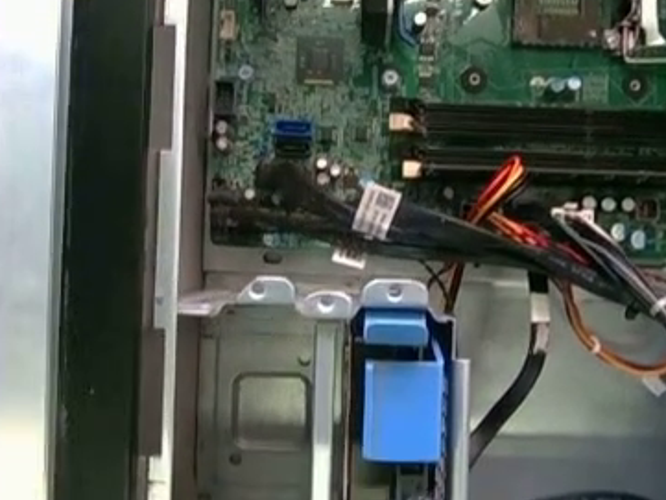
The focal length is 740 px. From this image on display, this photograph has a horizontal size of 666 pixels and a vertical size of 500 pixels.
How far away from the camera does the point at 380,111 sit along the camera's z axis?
13.16 inches

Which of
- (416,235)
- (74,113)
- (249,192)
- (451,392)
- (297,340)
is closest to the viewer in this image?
(74,113)

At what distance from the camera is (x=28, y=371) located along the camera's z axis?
0.35 meters

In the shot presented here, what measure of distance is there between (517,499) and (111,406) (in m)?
0.24

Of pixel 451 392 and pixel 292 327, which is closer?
pixel 451 392

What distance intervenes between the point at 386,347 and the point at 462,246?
8.0cm

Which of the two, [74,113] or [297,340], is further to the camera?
[297,340]

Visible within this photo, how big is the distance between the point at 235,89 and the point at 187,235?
2.97 inches

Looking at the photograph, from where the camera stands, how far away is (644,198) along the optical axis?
32.5cm

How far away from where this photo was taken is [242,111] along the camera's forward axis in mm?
334

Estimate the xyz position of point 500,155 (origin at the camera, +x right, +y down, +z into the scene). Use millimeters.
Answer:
(75, -42, 324)

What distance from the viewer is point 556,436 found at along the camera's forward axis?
347mm

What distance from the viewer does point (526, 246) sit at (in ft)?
0.88

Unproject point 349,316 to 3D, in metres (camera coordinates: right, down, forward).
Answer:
(0.004, 0.017, 0.192)

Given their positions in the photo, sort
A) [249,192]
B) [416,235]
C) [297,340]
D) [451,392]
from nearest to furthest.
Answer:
[451,392], [416,235], [249,192], [297,340]

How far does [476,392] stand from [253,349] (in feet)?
0.35

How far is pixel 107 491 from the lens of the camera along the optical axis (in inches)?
6.96

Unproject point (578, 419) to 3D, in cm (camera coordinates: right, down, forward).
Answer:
(11.8, 8.1, 34.7)

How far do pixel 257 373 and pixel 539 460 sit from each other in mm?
141

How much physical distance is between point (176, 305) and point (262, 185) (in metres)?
0.12

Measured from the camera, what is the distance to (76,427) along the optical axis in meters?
0.18

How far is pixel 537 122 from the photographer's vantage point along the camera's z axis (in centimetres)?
32.6

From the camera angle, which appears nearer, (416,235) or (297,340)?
(416,235)
